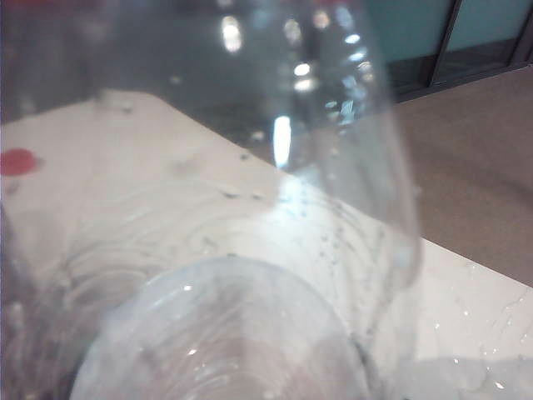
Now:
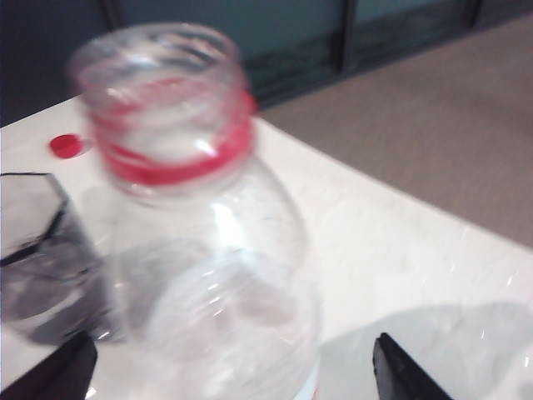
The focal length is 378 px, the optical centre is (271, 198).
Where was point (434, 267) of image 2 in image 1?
[444, 309]
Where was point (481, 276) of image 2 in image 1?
[497, 320]
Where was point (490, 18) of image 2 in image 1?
[440, 85]
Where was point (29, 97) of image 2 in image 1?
out of view
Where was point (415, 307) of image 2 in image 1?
[430, 358]
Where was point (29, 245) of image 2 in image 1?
out of view
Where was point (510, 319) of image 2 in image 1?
out of view
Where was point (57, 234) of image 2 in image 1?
out of view
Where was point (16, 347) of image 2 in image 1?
out of view
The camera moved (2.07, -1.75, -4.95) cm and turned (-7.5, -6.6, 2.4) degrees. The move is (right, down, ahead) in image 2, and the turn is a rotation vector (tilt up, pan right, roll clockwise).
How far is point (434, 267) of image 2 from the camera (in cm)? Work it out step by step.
In image 1: (444, 309)
Lens distortion: small
Without the rotation = (444, 309) rotated by (7.5, 6.6, -2.4) degrees = (498, 254)
Disparity in x = 498 - 434 = 64 px
Pixels from centre = 498 - 271 = 227 px
Depth = (focal length × move right - pixels from centre × move ahead) / disparity = (378 × 2.07 - 227 × (-4.95)) / 64 = (782.46 - (-1123.65)) / 64 = 1906.11 / 64 = 29.8 cm
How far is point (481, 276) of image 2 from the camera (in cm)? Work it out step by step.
In image 1: (497, 320)
Lens distortion: small
Without the rotation = (497, 320) rotated by (7.5, 6.6, -2.4) degrees = (556, 264)
Disparity in x = 556 - 481 = 75 px
Pixels from centre = 556 - 271 = 285 px
Depth = (focal length × move right - pixels from centre × move ahead) / disparity = (378 × 2.07 - 285 × (-4.95)) / 75 = (782.46 - (-1410.75)) / 75 = 2193.21 / 75 = 29.2 cm
